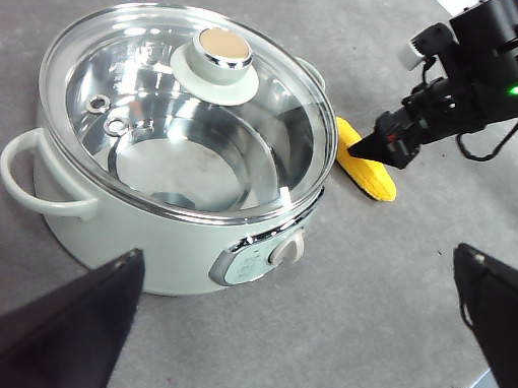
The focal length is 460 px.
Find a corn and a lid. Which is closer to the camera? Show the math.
Corn: at (370, 175), depth ~ 56.7 cm
Lid: at (176, 106), depth ~ 46.1 cm
Compare the depths: 46.1 < 56.7
Closer: lid
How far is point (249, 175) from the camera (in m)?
0.483
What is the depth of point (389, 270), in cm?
52.2
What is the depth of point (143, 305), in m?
0.398
